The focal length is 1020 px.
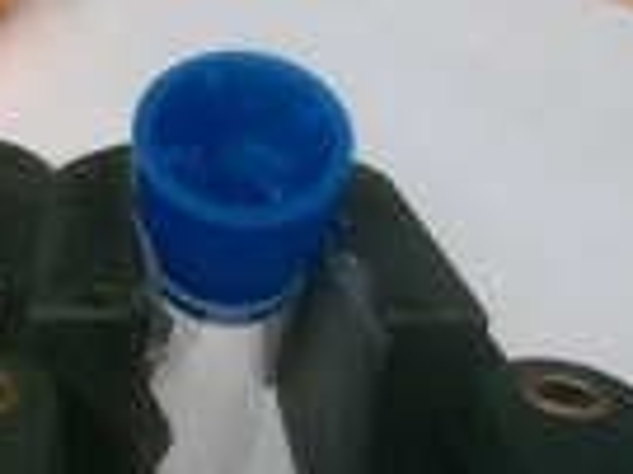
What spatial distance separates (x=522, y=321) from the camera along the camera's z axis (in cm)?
29.9

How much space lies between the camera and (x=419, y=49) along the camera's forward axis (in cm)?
37.7

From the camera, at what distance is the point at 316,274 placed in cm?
9.1

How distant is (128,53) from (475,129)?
0.127 m

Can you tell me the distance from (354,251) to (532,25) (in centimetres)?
31.9

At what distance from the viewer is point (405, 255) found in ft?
0.286

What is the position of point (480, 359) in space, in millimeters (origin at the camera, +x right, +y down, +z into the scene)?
(12, 9, 80)

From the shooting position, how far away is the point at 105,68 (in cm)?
36.8

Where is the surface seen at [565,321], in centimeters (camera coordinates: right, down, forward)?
(6.6, 2.3, 30.0)

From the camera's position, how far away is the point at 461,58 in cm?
37.5

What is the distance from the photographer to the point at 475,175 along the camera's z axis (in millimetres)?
337

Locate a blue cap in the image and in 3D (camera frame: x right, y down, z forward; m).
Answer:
[246,171], at (-0.007, -0.006, 0.095)

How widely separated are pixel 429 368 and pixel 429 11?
1.080 feet

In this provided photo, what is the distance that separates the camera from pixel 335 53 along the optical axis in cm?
37.6

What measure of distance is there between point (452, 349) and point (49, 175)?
0.082m
